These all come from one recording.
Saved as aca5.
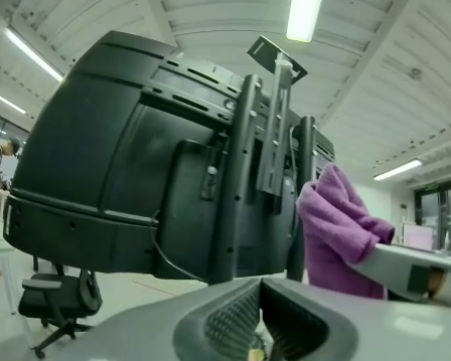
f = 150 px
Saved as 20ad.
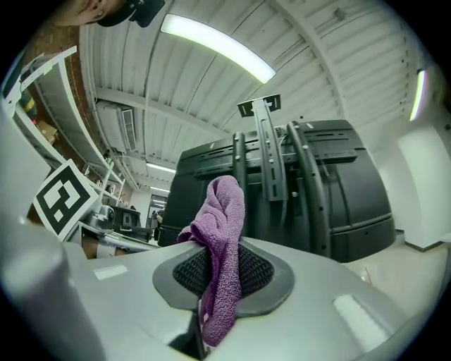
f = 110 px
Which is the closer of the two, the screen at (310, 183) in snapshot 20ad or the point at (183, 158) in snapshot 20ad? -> screen at (310, 183) in snapshot 20ad
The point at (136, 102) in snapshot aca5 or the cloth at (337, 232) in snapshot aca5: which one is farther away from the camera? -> point at (136, 102) in snapshot aca5
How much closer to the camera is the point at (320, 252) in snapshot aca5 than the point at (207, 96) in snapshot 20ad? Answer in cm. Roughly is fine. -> 127
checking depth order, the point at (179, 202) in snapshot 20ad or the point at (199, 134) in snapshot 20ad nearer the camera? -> point at (179, 202) in snapshot 20ad
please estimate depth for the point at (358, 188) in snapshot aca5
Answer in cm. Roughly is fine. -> 278
